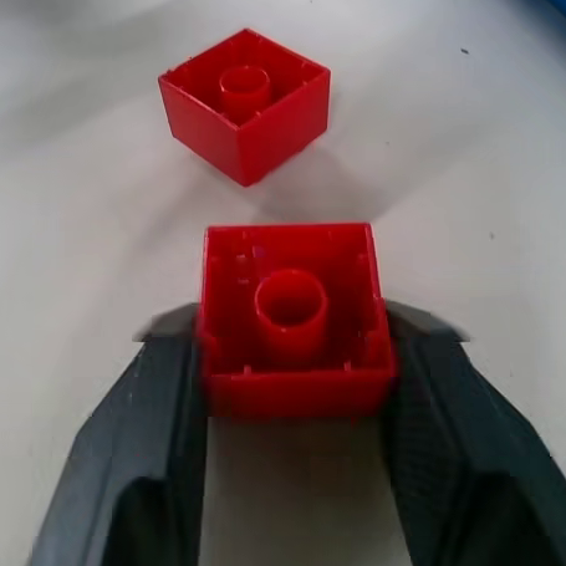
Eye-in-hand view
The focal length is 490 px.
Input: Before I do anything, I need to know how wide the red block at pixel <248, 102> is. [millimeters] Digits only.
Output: 38
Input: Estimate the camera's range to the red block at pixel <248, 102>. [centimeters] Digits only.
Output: 12.3
